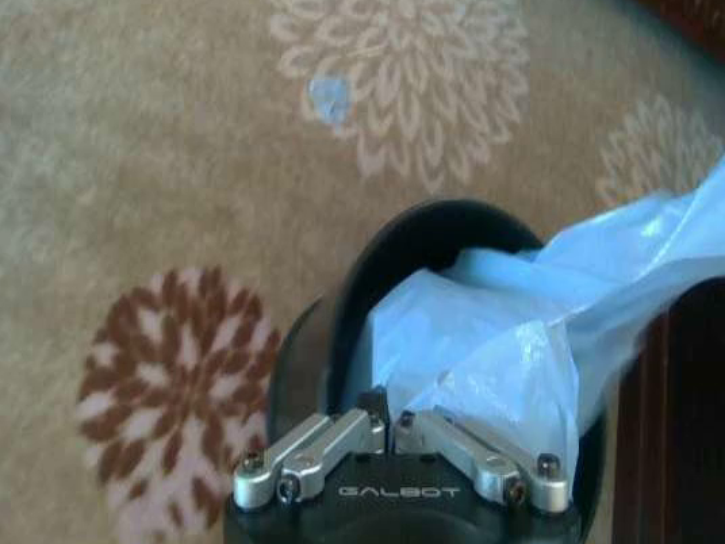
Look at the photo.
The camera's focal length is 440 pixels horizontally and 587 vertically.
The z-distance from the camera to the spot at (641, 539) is 22.4 inches.
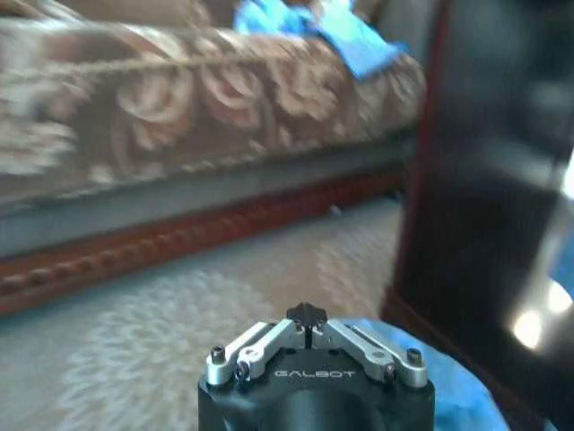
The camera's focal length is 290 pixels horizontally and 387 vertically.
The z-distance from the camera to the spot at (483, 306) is 21.0 inches.
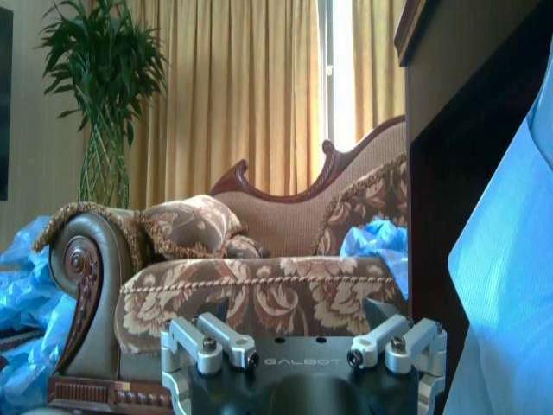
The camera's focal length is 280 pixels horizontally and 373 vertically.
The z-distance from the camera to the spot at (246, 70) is 103.3 inches.
